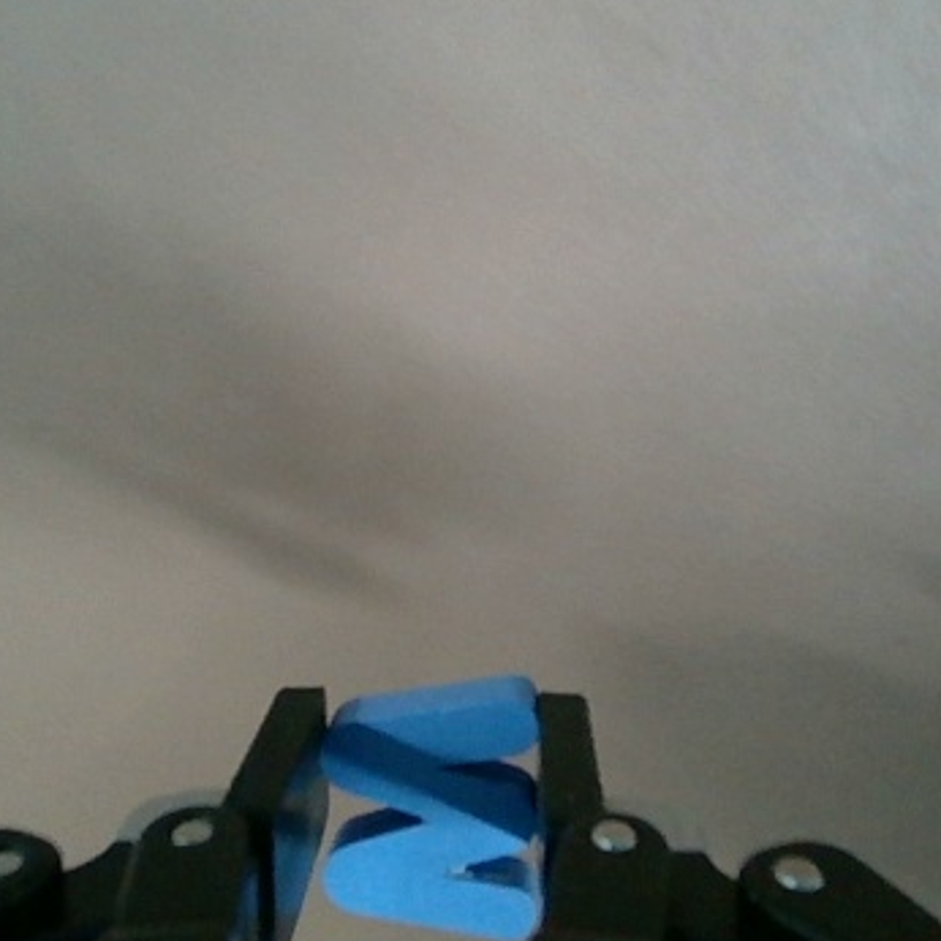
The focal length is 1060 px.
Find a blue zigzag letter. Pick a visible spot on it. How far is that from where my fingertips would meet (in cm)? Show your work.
Where the fingertips would meet: at (429, 782), depth ~ 16.4 cm
Blue zigzag letter: at (436, 830), depth ~ 14.6 cm
Ahead = object depth - fingertip depth = 14.6 - 16.4 = -1.8 cm
Right of the fingertips ~ 0.2 cm
Down from the fingertips ~ 0.0 cm
Straight-line distance = sqrt(ahead**2 + right**2 + down**2) = sqrt((-1.8)**2 + 0.2**2 + 0.0**2) = 1.8 cm
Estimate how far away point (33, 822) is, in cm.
27.3
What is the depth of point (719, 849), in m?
0.265
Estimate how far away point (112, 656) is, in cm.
25.7
